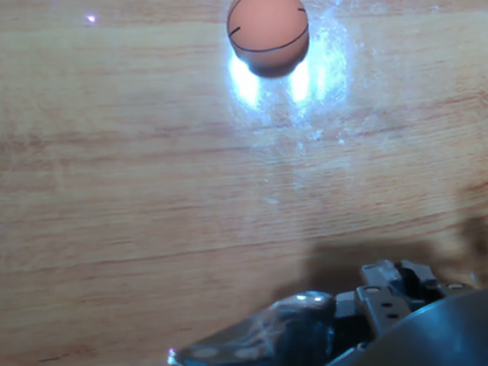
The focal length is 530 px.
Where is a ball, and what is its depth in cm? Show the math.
Location: (268, 21)
Edge pixels: (227, 26), (308, 26)
Size in the image = 308 − 227 = 81 px
Real size ≈ 5.7 cm
Depth = focal length × real size ÷ size in the image = 530 × 5.7 ÷ 81 = 37.3 cm
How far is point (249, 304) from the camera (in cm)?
43.0
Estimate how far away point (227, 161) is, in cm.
42.6
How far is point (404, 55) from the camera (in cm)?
42.3
